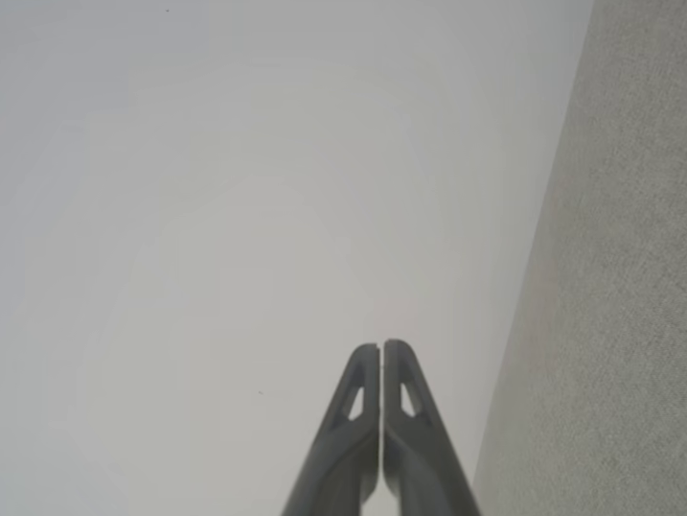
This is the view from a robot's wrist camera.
I want to know how far the spot at (352, 298) is from the camera. Answer in m. roughly 0.562 metres
How much farther off is the spot at (126, 258) than the spot at (586, 163) (m)? roughly 0.246 metres
Quick one: depth of the spot at (12, 167) (m)? roughly 0.506 metres
Answer this for the image: the spot at (355, 294) closer to the camera than the spot at (214, 55)? nope
